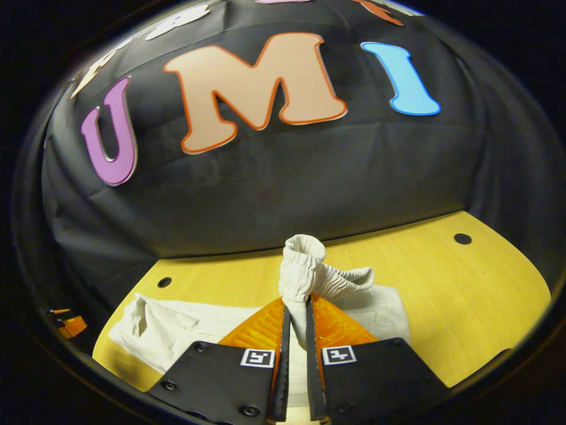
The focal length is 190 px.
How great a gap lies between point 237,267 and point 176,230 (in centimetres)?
24.7

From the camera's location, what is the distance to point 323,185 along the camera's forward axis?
0.48 meters

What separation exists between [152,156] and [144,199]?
6.60 inches

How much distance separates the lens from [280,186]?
1.588ft

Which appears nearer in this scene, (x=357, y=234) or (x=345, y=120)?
(x=345, y=120)

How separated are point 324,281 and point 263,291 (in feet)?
1.19

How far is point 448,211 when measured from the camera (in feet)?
1.79

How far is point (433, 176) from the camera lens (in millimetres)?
468

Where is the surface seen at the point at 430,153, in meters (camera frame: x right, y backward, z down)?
(0.449, -0.425, -0.212)

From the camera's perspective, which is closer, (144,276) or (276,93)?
(276,93)

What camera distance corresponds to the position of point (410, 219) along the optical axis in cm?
54.7

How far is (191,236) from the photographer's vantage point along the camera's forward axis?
570mm

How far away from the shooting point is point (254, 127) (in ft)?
1.34

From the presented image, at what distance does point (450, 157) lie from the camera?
16.71 inches

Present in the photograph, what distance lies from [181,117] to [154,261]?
0.60 m

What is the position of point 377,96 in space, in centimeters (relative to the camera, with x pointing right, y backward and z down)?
(24.1, -36.1, -35.0)

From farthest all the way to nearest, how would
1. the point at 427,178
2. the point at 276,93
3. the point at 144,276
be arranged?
the point at 144,276
the point at 427,178
the point at 276,93

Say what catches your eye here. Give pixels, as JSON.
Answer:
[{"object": "table", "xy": [476, 289]}]
